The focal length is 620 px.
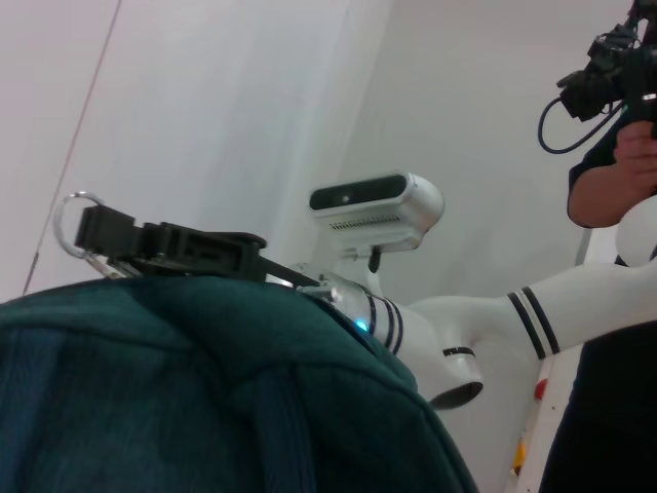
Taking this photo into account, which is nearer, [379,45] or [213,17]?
[213,17]

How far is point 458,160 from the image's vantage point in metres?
1.542

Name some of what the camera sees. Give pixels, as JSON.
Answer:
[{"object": "bag", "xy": [186, 402]}]

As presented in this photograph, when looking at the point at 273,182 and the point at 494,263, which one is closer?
the point at 273,182

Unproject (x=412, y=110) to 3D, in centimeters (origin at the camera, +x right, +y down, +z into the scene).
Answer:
(22.7, -35.0, 157.7)

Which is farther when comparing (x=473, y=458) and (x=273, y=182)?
(x=473, y=458)

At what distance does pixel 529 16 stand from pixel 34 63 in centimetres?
129.7

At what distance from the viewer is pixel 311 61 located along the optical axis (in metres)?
1.192

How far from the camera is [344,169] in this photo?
1.599 meters

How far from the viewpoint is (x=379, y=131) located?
1588mm

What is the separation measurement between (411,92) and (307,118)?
1.396 ft

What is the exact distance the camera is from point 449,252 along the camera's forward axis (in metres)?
1.528

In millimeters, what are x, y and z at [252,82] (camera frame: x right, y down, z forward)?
(-109, -261, 981)

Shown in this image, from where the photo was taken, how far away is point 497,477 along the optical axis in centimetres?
146.2

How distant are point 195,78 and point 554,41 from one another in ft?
3.418

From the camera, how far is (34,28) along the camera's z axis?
1.791 feet

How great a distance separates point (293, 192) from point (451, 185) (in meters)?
0.439

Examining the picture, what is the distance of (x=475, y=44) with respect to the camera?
1.556 metres
